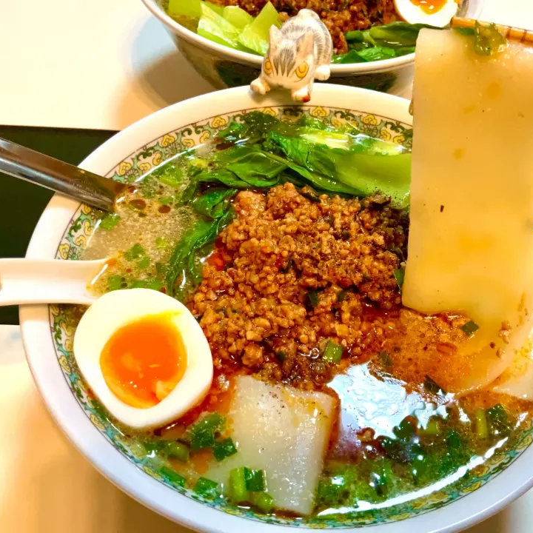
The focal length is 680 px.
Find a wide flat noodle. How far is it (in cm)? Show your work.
Pixel: (483, 186)
Opposite edges: (477, 388), (488, 56)
Span in pixels = √((488 − 477)² + (388 − 56)²) = 332 px
Real span ≈ 10.1 cm
Distance from the camera = focal length × real span ÷ span in pixels = 680 × 10.1 ÷ 332 = 20.7 cm
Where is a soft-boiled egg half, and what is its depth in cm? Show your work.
Pixel: (143, 357)
Opposite edges: (96, 300), (188, 409)
Span in pixels = √((188 − 96)² + (409 − 300)²) = 143 px
Real span ≈ 4.4 cm
Distance from the camera = focal length × real span ÷ span in pixels = 680 × 4.4 ÷ 143 = 20.9 cm
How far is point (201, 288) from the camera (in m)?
0.237
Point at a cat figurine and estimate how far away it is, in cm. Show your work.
Pixel: (296, 56)
Opposite edges: (265, 93), (318, 17)
Span in pixels = √((318 − 265)² + (93 − 17)²) = 93 px
Real span ≈ 3.6 cm
Distance from the camera = focal length × real span ÷ span in pixels = 680 × 3.6 ÷ 93 = 26.3 cm
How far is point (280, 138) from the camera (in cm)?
26.9
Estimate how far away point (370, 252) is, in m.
0.241
